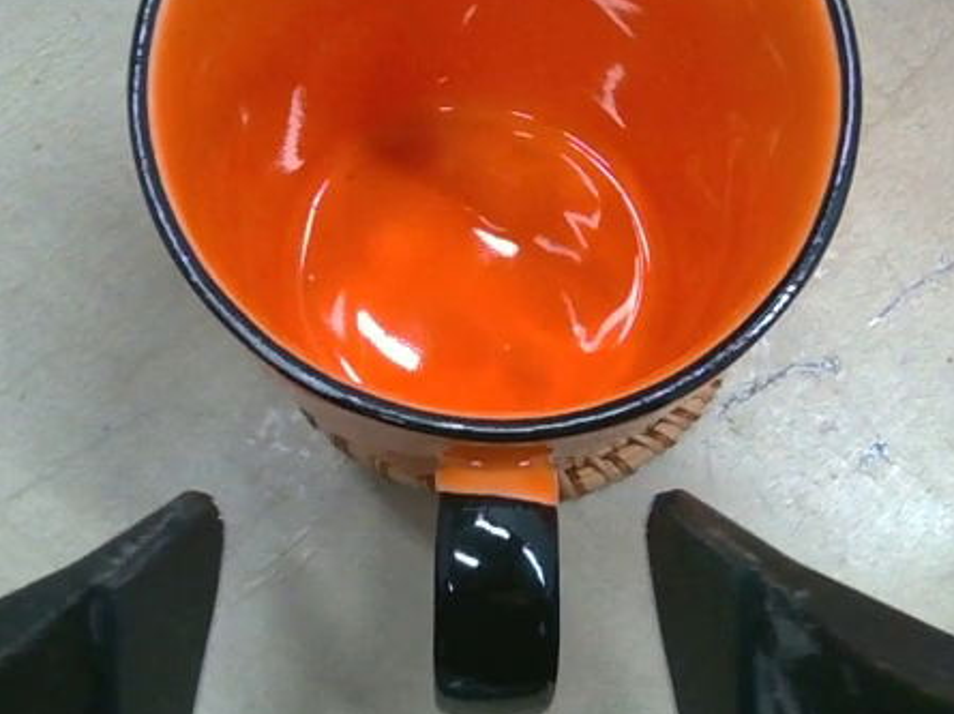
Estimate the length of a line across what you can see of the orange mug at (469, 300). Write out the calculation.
True size ≈ 6.6 cm
Opposite edges: (204, 300), (789, 300)
Size in pixels = 789 − 204 = 585 px
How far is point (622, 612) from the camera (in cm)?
18.9
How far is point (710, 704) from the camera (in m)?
0.122
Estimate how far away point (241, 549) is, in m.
0.190
